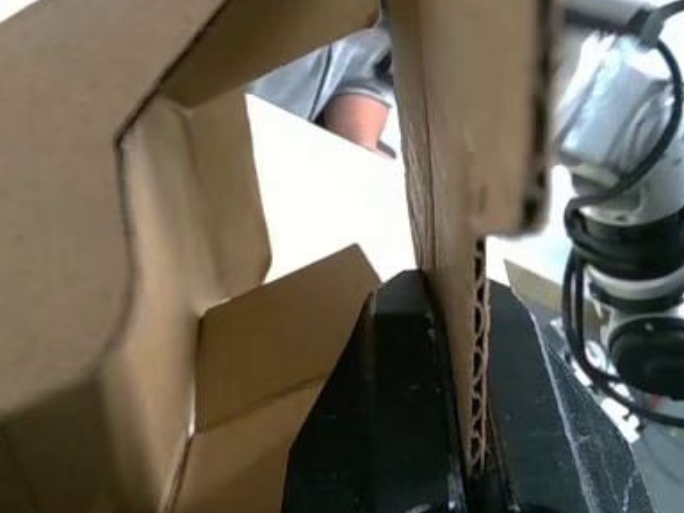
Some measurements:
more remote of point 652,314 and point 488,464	Point 652,314.
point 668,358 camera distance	14.6in.
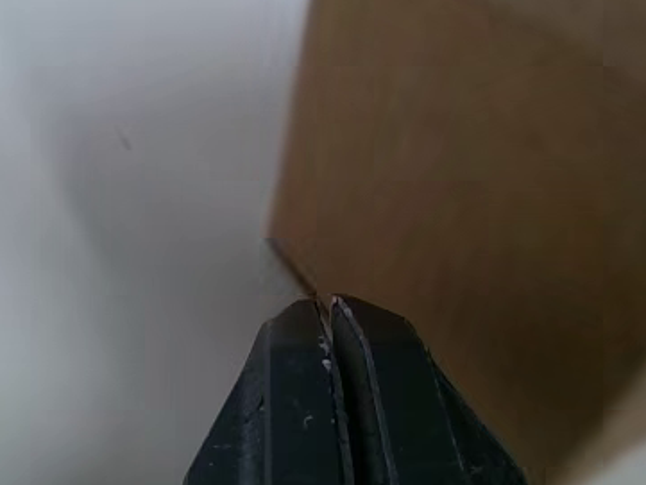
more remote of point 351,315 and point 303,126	Point 303,126.
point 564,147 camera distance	2.9in.
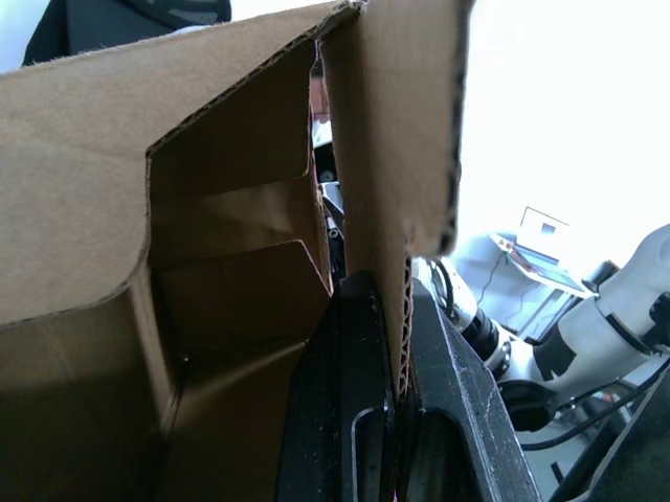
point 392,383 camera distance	2.7in.
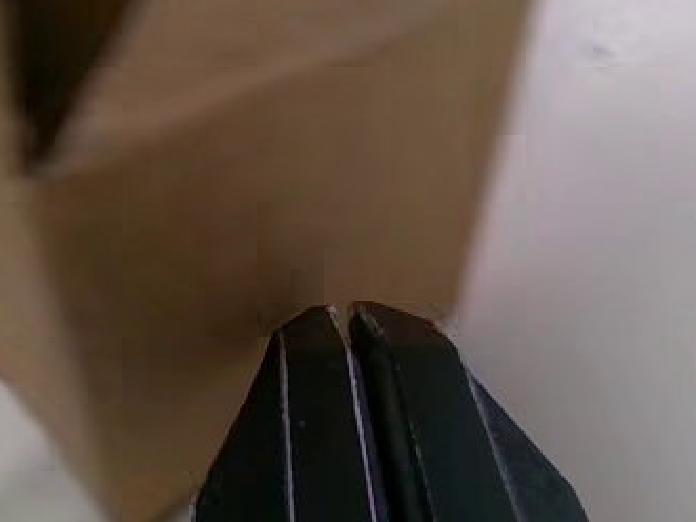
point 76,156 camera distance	2.4in.
